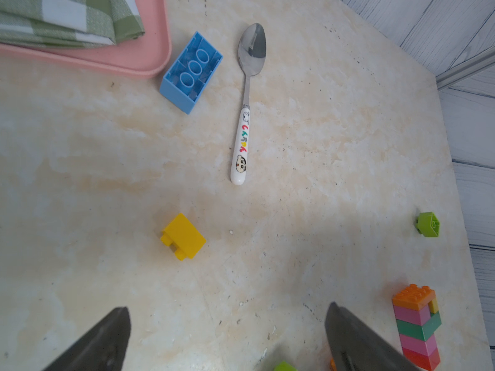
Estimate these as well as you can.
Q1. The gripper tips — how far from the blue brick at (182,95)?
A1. approx. 16.1 cm

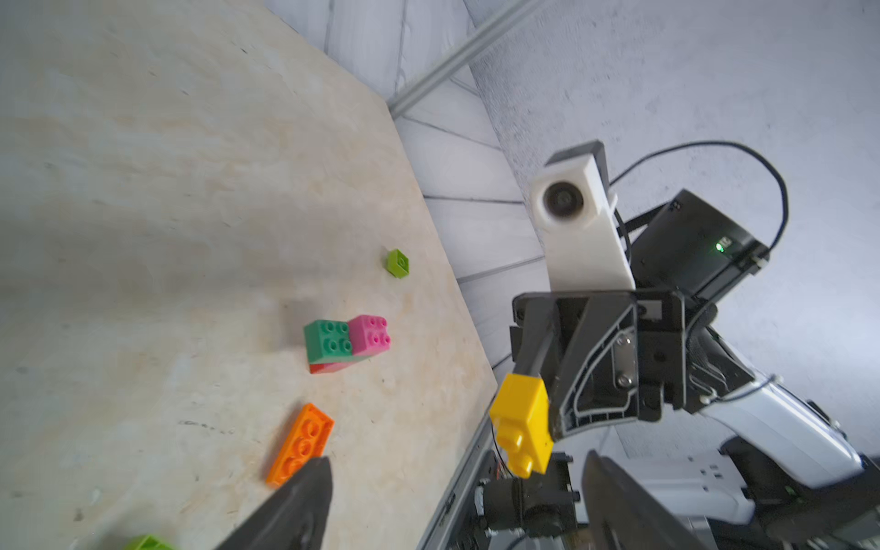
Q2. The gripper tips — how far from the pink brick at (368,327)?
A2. approx. 20.7 cm

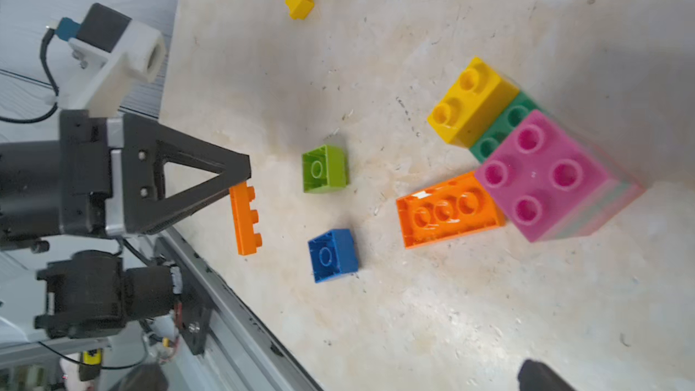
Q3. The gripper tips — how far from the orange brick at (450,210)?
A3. approx. 14.4 cm

